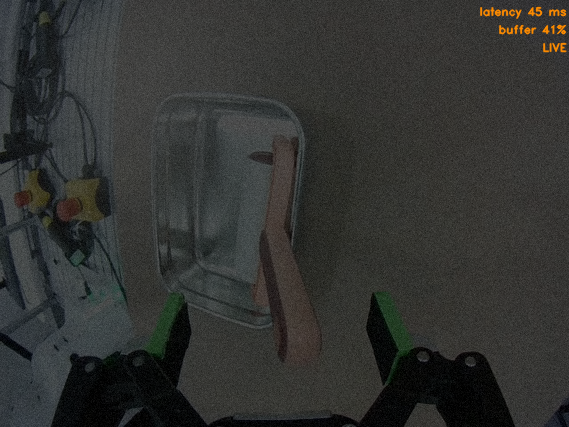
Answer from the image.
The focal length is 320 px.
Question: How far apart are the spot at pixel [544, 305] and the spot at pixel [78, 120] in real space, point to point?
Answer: 0.789 m

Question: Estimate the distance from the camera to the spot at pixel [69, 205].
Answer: 0.494 m

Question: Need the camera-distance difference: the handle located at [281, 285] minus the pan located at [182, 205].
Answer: -0.138 m

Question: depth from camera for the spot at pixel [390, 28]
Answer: 0.211 m

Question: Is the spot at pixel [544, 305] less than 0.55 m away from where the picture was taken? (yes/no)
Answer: yes

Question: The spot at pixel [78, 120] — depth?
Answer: 0.544 m

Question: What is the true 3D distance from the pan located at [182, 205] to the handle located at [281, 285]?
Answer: 0.174 m

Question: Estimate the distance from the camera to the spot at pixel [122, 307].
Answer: 0.646 m

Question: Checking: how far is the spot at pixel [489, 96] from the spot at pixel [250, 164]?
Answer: 0.192 m

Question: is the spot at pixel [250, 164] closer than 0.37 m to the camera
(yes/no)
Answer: yes

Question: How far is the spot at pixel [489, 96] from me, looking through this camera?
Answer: 0.200 m

